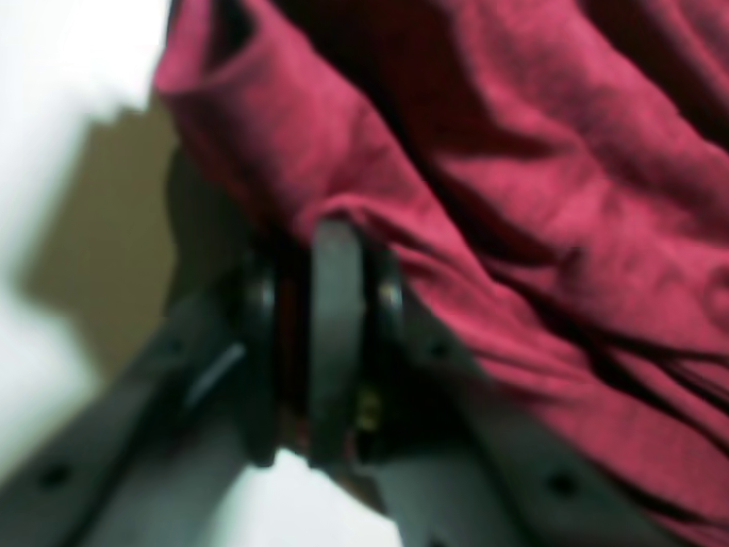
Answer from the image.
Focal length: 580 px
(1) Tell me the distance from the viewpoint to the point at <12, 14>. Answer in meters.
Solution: 0.110 m.
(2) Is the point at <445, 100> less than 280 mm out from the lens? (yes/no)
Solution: Yes.
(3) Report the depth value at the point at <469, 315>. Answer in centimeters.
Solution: 14.8 cm.
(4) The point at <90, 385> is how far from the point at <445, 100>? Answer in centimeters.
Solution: 10.2 cm.
